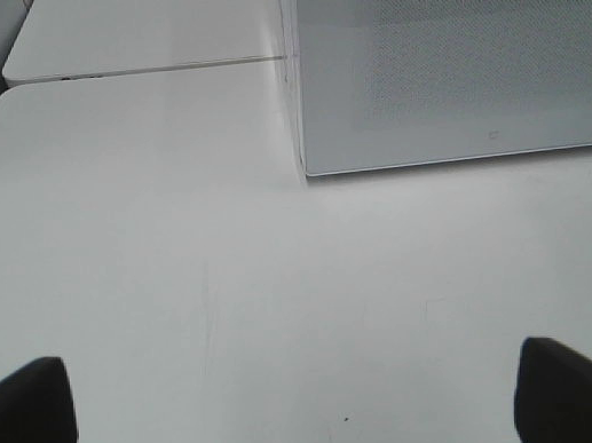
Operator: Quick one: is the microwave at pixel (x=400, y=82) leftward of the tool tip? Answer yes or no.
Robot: no
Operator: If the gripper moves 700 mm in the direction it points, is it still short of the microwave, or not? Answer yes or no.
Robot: no
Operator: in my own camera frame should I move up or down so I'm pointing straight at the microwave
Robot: up
